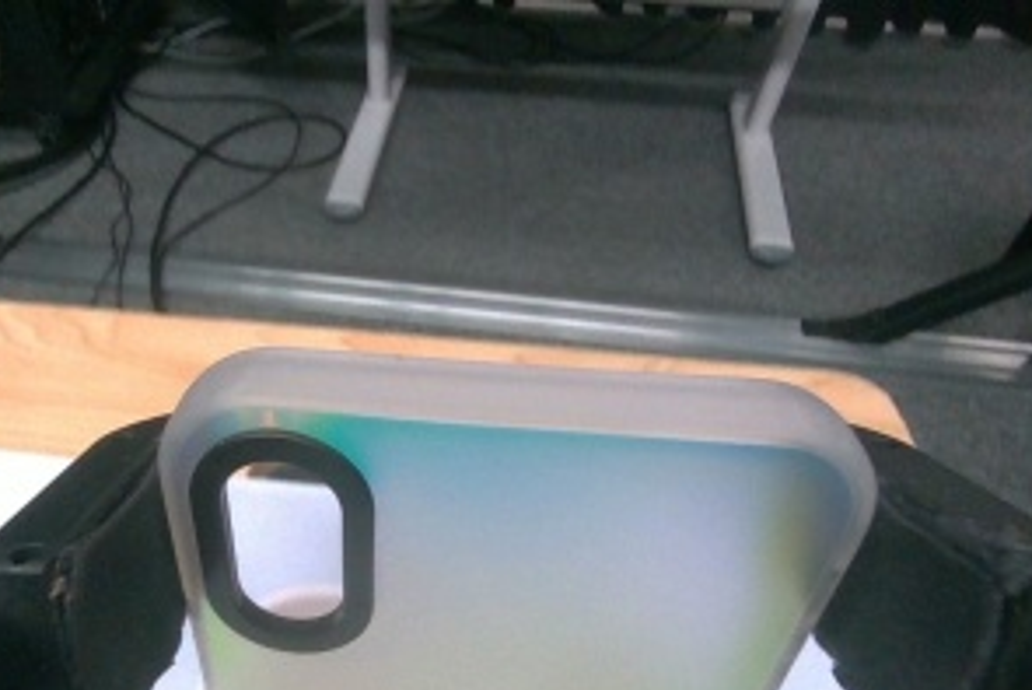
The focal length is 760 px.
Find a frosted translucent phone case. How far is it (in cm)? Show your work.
Position in the image: (606, 520)
Edges: (190, 595), (827, 595)
Size in the image = 827 − 190 = 637 px
Actual size ≈ 6.5 cm
Distance from the camera = focal length × actual size ÷ size in the image = 760 × 6.5 ÷ 637 = 7.8 cm
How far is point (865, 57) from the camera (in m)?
1.723
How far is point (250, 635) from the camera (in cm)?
8.2
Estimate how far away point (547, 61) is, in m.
1.701
